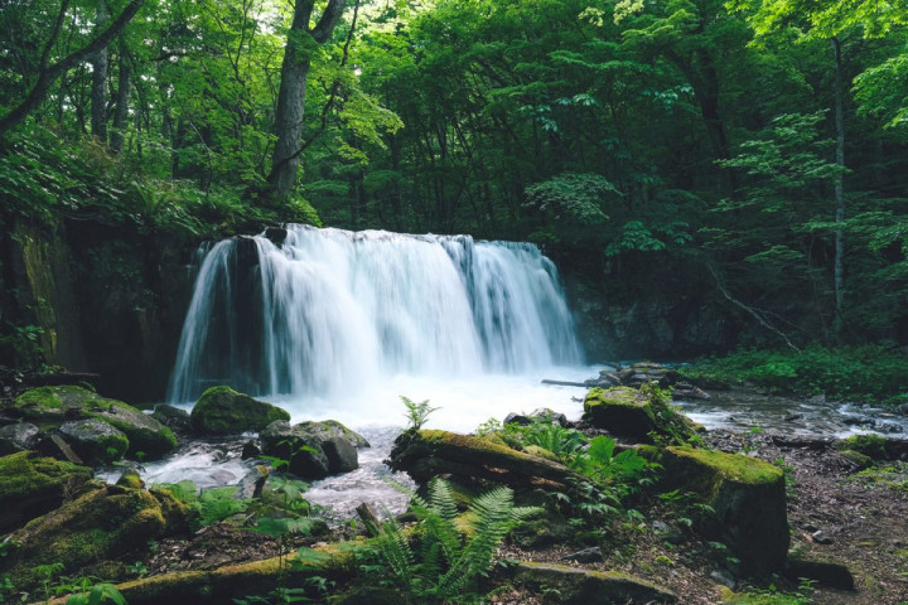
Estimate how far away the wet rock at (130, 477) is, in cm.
358.8
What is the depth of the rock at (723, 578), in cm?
315.1
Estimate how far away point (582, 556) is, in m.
3.16
